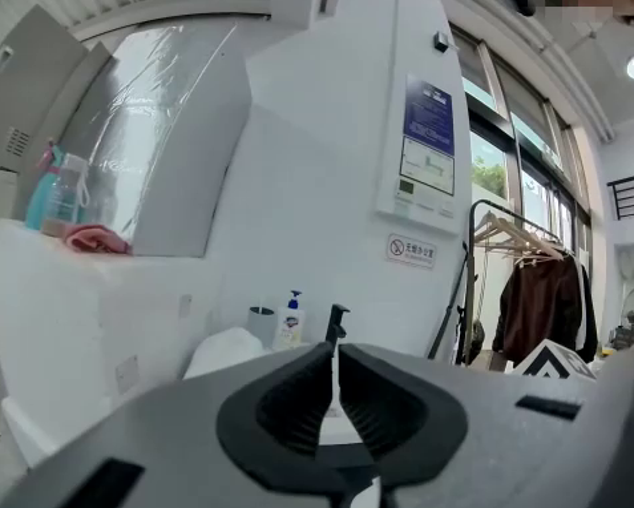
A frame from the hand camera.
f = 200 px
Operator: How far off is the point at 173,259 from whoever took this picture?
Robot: Maybe 435 mm.
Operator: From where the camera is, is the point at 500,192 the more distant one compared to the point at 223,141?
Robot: yep
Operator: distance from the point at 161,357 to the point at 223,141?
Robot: They're about 652 mm apart.
